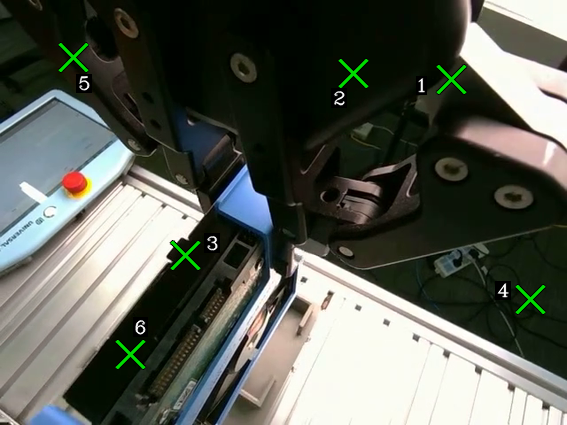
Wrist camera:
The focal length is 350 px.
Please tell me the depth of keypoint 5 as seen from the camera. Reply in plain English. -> Along the camera's viewing axis, keypoint 5 is 9.3 centimetres out.
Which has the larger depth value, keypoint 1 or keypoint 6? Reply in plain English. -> Of the two, keypoint 1 and keypoint 6, the farther is keypoint 6.
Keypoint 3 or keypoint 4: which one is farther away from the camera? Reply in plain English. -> Between keypoint 3 and keypoint 4, the object deeper in the scene is keypoint 4.
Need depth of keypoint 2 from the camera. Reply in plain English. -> From the look of it, keypoint 2 is 6.5 centimetres from the camera.
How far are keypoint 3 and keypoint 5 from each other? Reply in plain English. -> The distance separating keypoint 3 and keypoint 5 is roughly 6.8 centimetres.
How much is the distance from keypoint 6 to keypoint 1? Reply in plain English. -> The straight-line distance between keypoint 6 and keypoint 1 is 11.1 centimetres.
